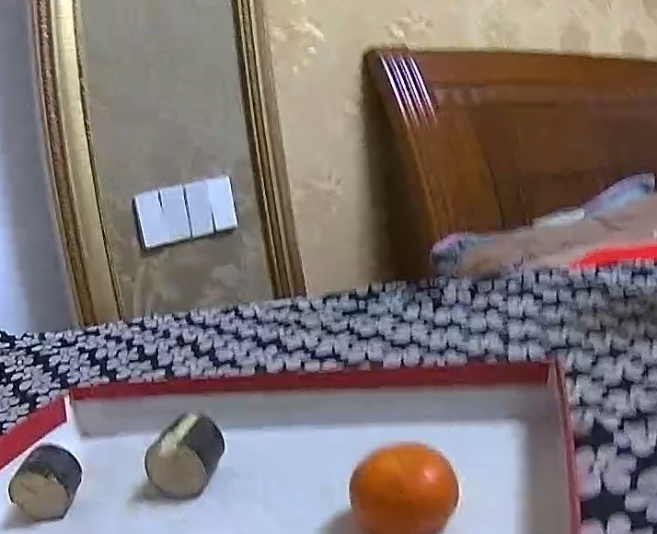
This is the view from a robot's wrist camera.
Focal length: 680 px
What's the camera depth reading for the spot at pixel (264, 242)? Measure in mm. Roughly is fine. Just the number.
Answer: 1263
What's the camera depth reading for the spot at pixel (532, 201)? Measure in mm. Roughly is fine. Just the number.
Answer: 1460
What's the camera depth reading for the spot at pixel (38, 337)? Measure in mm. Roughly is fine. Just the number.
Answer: 793
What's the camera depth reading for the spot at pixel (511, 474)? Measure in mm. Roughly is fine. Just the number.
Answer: 303
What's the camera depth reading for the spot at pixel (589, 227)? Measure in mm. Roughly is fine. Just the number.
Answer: 1303
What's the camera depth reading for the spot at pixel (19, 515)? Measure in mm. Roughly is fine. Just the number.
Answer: 348
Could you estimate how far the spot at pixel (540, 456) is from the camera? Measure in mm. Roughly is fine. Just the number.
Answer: 310
